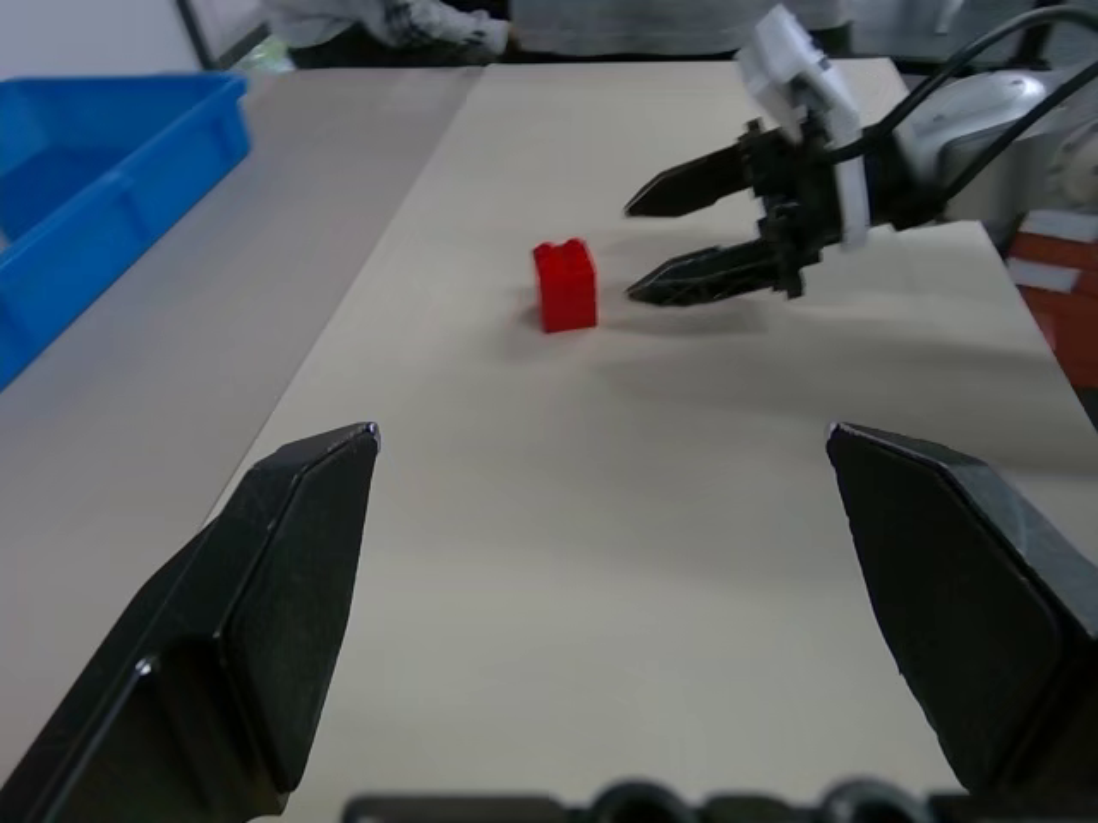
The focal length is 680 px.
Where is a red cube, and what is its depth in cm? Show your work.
Pixel: (567, 283)
Edges: (562, 241), (571, 330)
Span in the image = sqrt((571 - 562)^2 + (330 - 241)^2) = 89 px
Physical span ≈ 4.7 cm
Distance = focal length * physical span / span in the image = 680 * 4.7 / 89 = 35.9 cm
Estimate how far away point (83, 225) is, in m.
0.412
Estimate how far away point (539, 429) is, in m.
0.321
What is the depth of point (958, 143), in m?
0.285
